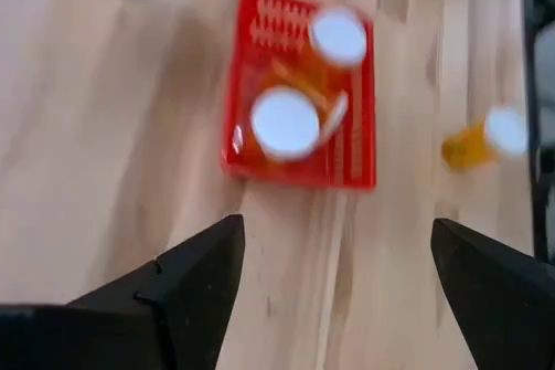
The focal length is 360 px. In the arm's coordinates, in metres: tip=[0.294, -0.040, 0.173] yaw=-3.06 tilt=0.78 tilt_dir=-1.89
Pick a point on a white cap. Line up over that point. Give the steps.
White cap: at (283, 115)
Spot straight below the gripper: (239, 278)
Error right in the picture ≈ 0.009 m
Error up in the picture ≈ 0.099 m
Picture right, in the arm's axes = (cos(yaw), sin(yaw)) = (cos(-3.06), sin(-3.06)) = (-0.997, -0.082)
Picture up, in the arm's axes = (-sin(yaw), cos(yaw)) = (0.082, -0.997)
Move = error right × picture right + error up × picture up = 0.009 × (-0.997, -0.082) + 0.099 × (0.082, -0.997) = (-0.001, -0.099) m
New position = tip + move = (0.294, -0.040) + (-0.001, -0.099) = (0.293, -0.139) m
Distance to move = √((-0.001)² + (-0.099)²) = 0.099 m
Already lined up (within 0.02 m)? 0.099 ≥ 0.02, so no
